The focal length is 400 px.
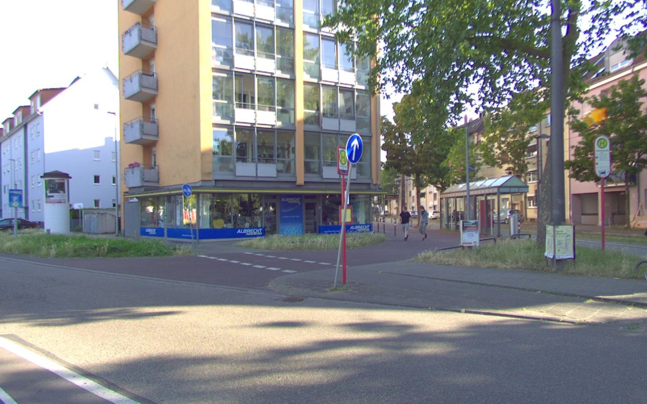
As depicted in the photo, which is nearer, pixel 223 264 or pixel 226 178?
pixel 223 264

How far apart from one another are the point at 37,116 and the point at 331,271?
45.3m

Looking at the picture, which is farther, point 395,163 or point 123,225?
point 395,163

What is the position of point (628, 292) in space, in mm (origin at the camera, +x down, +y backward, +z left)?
(1632, -7519, -5632)

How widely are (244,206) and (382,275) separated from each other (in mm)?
19223

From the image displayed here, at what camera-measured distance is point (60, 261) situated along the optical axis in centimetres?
1399

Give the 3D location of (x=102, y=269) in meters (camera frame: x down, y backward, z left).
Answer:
(1.97, -11.73, 6.57)

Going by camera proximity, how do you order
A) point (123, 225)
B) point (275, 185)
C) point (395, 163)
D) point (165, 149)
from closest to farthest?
point (275, 185)
point (165, 149)
point (123, 225)
point (395, 163)

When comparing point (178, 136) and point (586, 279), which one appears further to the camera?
point (178, 136)

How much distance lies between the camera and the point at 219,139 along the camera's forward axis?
21699 mm

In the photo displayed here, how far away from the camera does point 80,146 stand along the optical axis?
44.4 m

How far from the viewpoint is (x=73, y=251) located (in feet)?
49.6

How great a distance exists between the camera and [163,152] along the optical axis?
23.8 m

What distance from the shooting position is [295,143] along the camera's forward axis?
22.2 meters

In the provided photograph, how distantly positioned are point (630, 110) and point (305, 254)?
83.4 ft

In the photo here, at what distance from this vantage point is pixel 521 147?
41.7m

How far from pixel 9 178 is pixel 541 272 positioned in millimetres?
67088

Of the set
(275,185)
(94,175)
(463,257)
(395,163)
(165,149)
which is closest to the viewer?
(463,257)

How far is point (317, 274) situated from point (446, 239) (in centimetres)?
1179

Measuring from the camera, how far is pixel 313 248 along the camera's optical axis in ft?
56.9

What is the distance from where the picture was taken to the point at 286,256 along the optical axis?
588 inches

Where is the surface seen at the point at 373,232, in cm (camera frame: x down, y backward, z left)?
(157, -2136, -265)

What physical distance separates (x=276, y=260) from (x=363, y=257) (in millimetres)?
3119
